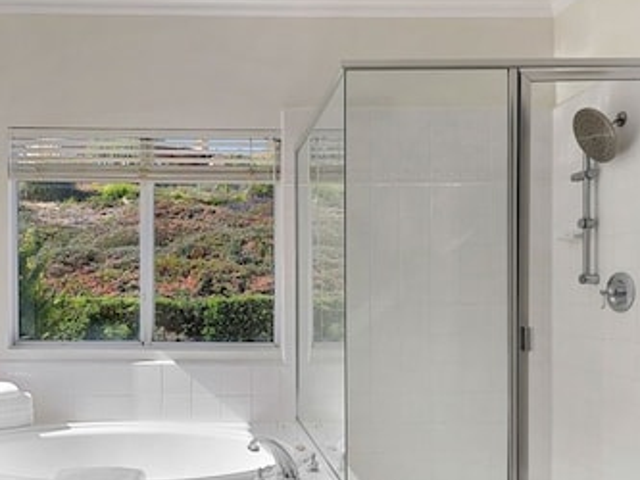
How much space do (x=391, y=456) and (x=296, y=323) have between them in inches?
29.1

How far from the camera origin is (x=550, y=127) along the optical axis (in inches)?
100

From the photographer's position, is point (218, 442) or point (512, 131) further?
point (218, 442)

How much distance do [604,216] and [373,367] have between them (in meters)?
1.06

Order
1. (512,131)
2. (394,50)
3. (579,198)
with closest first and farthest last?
1. (512,131)
2. (579,198)
3. (394,50)

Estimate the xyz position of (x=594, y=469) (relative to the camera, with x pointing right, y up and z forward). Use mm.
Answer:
(1057, -907, 2673)

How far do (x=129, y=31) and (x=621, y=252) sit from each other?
2.31m

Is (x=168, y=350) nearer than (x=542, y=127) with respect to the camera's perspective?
No

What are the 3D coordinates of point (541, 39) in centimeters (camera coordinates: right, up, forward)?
(103, 95, 340)

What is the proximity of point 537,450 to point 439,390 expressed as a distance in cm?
59

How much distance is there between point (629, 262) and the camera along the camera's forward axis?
2638 mm

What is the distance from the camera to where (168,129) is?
310 centimetres

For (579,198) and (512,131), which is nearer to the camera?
(512,131)

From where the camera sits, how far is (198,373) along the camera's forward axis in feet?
9.90

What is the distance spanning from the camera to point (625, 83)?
101 inches

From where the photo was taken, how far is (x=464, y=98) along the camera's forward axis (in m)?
2.85

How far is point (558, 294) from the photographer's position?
263cm

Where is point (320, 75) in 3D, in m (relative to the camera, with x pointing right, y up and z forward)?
(-0.02, 0.78, 3.20)

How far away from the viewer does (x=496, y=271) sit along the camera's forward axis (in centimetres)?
265

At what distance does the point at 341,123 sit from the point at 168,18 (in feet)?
3.84

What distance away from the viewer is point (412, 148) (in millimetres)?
2969

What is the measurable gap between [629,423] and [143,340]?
2.10 m

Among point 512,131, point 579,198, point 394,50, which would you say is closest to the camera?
point 512,131
